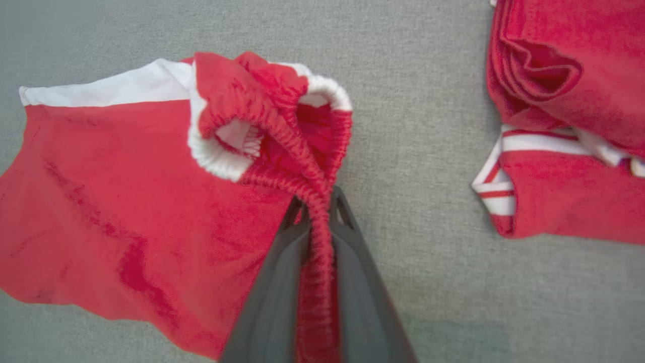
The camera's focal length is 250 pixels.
Can you tell how far the surface at 193,262 is from the camera? I need it in centimetres.
about 15.1 cm
From this vantage point, how far off is the surface at 454,348? I need it in centimetres.
about 12.0 cm
Please determine whether the surface at 568,15 is closer to the camera than the surface at 137,39. Write 1 for yes and 0 for no.
1
depth of the surface at 398,203
I need it in centimetres.
about 13.8 cm
Which one is more distant from the lens: the surface at 86,152 or the surface at 568,147?
the surface at 86,152
How far is the surface at 398,203 from the surface at 137,39? I need it in centimetres.
about 26.6 cm
